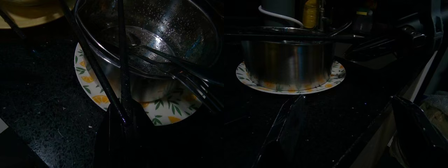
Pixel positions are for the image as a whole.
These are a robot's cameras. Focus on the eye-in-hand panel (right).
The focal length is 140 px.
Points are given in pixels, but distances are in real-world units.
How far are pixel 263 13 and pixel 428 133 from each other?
1.847 feet

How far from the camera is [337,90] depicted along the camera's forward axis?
0.748ft

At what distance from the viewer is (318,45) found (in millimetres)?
184

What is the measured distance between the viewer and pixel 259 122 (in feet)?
0.481

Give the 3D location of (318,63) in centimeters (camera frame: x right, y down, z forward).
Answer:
(-2.5, -2.8, 20.1)

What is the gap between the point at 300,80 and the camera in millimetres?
200

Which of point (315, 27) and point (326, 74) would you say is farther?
point (315, 27)

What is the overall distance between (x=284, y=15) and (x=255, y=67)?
0.377 meters

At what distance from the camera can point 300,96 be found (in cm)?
9.9

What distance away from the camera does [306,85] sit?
20.7 cm

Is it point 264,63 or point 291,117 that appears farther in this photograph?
point 264,63

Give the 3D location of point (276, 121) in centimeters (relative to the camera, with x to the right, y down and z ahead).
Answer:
(-3.1, 2.0, 7.3)

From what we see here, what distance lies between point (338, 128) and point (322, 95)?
70mm

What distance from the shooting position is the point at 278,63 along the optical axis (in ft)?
0.598

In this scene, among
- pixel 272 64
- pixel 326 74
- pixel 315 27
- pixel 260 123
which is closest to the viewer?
pixel 260 123

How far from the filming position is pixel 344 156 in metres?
0.127

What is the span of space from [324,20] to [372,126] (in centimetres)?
66.5
